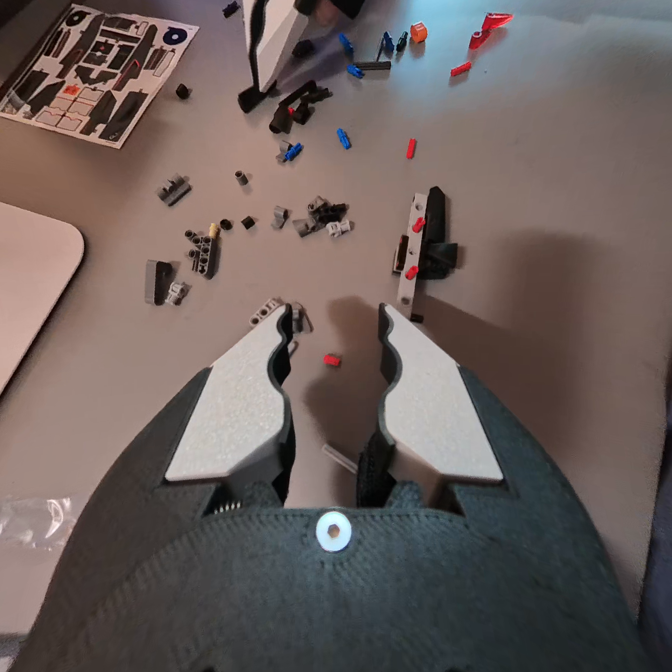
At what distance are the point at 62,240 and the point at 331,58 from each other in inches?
10.61

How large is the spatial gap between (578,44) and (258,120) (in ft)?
0.84

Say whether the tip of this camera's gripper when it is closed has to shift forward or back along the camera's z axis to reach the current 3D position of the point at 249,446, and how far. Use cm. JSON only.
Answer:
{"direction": "back", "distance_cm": 8.4}

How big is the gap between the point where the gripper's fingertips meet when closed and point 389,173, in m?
0.13

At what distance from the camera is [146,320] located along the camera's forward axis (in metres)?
0.20

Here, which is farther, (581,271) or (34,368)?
(34,368)

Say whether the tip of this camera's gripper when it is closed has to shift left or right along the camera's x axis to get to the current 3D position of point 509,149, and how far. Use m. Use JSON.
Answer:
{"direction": "right", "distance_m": 0.125}

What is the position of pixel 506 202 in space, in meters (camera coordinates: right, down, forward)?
(0.117, -0.091, 0.193)

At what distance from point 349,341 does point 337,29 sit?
28.6 centimetres

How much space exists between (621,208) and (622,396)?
0.402ft

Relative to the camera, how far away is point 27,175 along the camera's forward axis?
248 millimetres

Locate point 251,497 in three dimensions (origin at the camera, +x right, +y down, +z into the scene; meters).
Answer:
(-0.017, 0.033, 0.057)

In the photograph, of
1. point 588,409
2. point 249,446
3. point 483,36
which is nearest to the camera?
point 249,446

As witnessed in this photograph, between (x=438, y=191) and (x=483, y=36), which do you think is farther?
(x=483, y=36)

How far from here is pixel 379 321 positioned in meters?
0.13

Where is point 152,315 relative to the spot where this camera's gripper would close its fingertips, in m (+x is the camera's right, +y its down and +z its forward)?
(-0.131, 0.001, 0.050)

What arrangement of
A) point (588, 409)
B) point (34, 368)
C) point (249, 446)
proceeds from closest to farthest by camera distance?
point (249, 446), point (588, 409), point (34, 368)

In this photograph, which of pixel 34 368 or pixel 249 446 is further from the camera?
pixel 34 368

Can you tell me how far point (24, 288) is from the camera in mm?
215

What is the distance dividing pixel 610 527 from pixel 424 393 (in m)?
0.15

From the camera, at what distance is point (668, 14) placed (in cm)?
21.5

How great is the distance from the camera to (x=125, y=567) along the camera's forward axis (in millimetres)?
48

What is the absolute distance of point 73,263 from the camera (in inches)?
8.49

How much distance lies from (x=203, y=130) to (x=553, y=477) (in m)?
0.32

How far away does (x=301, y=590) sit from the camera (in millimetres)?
43

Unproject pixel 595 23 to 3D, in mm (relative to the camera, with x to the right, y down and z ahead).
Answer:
(204, -246, 221)

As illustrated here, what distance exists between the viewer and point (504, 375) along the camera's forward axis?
0.17 meters
